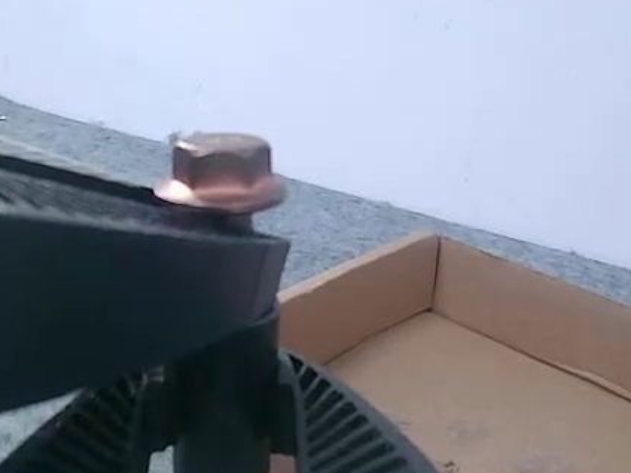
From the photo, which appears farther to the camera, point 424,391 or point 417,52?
point 417,52

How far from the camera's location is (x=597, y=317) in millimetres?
281

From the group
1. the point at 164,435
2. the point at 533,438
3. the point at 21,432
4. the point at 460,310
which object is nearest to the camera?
the point at 164,435

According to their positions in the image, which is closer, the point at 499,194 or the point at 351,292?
the point at 351,292

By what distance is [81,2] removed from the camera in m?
0.540

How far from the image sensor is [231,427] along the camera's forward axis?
11.7cm

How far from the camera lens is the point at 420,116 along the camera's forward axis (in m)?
0.441

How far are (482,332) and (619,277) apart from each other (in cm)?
12.8

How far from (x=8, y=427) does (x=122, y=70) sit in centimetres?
37.9

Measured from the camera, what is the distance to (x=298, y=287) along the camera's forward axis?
0.258 metres

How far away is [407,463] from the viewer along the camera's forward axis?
0.094 meters

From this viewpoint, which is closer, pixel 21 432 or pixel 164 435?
pixel 164 435

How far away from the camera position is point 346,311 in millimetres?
280

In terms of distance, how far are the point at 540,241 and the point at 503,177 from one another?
4.6 cm

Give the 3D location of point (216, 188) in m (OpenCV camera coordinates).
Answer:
(-0.015, -0.008, 0.103)

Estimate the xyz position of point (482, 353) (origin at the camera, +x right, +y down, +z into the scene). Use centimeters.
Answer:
(7.3, 5.1, 30.2)

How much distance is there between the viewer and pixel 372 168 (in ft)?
1.526

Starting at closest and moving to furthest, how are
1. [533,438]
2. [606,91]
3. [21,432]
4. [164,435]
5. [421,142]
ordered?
[164,435], [21,432], [533,438], [606,91], [421,142]

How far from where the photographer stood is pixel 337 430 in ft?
0.334

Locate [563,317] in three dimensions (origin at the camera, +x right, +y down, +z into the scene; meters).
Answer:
(0.103, 0.034, 0.289)

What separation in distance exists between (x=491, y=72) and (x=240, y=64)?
18.1 cm

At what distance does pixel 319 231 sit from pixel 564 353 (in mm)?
166

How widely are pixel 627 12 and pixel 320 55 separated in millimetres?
186
